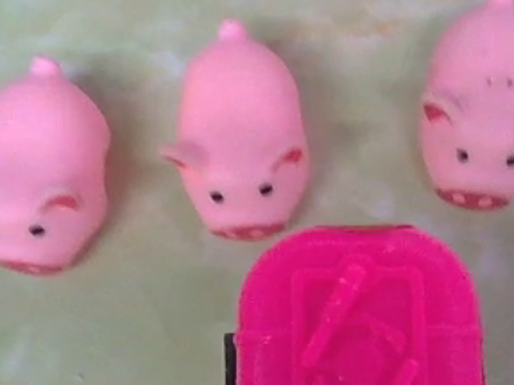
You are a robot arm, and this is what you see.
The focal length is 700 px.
The camera is staying still. Which way should the small pink-topped blocky plastic toy move so it's centred from side to side in the photo? -> Left.
Destination is the tiny pink plastic pigs. Moving the small pink-topped blocky plastic toy there: closer to the camera or farther from the camera? -> Farther.
Given the small pink-topped blocky plastic toy, is the tiny pink plastic pigs left or right of it in the image? -> Left.
quick one: in the image, would the small pink-topped blocky plastic toy go down or up to get to the tiny pink plastic pigs? -> Up.
Is the tiny pink plastic pigs too wide to go between the gripper's fingers at their full opening of 6 centimeters? Write 1 for yes and 0 for no. -> 0
